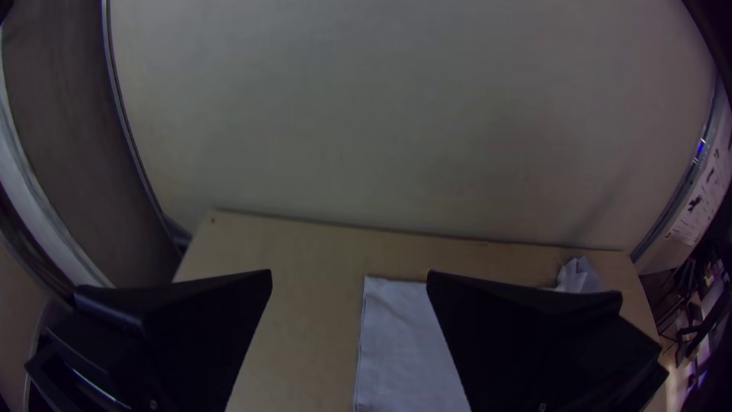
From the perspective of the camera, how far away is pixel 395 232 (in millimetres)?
489

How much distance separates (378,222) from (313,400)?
31.9cm

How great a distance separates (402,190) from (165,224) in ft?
1.78

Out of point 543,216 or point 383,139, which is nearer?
point 383,139

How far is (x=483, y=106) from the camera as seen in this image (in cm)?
32.3

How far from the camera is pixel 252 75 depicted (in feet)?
1.03

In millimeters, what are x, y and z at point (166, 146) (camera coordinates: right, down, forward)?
(-337, -115, 391)

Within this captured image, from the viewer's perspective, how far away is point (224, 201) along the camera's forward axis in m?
0.47

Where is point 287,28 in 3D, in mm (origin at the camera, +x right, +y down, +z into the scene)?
(-79, -229, 271)

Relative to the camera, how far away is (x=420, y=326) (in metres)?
0.36

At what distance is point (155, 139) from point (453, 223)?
58.1cm

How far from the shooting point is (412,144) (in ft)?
1.24

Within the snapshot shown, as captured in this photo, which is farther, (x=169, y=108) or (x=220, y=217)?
(x=220, y=217)

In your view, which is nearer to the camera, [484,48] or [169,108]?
[484,48]

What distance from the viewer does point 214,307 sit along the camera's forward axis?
62 mm

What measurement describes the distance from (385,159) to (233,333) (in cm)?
35.6

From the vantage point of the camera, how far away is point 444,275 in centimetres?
9.1

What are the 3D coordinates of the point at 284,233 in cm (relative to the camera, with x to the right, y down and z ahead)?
(-11.5, 4.3, 45.3)

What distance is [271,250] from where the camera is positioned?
0.42 metres

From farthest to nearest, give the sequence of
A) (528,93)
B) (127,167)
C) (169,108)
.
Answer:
(127,167)
(169,108)
(528,93)

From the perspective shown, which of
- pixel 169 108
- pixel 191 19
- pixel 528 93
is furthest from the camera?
pixel 169 108

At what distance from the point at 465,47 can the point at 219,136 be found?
38.8cm
